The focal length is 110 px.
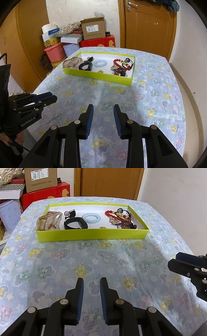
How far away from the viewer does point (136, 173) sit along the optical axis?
106.1 centimetres

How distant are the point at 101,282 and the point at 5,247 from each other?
0.859 ft

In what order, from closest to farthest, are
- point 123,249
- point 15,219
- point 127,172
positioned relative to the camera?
point 123,249 < point 15,219 < point 127,172

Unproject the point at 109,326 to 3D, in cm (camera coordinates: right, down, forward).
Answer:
(1.2, 11.0, 13.1)

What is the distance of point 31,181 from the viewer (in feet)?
1.669

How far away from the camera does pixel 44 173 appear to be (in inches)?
20.75

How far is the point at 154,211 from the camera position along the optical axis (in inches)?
18.05

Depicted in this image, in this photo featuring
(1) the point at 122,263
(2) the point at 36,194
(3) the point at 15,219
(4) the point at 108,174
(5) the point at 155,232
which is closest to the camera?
(1) the point at 122,263

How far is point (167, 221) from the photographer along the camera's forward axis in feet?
1.348

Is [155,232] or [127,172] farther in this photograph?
[127,172]

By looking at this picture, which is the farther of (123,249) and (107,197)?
(107,197)

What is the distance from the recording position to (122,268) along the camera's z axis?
20.8cm

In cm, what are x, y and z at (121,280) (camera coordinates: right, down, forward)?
(3.3, 5.1, 19.0)

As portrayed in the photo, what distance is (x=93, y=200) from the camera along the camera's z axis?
1.401ft

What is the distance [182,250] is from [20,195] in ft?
2.915

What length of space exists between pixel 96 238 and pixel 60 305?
19.6cm

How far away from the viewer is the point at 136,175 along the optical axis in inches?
42.33

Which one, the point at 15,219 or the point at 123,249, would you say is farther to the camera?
the point at 15,219

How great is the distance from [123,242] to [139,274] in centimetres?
9.1

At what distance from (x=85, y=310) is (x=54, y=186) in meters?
0.846

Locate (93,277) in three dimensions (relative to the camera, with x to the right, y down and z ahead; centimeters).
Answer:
(-1.8, 4.5, 18.5)

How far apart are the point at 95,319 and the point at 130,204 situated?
474 mm

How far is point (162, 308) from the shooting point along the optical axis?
15.8 centimetres
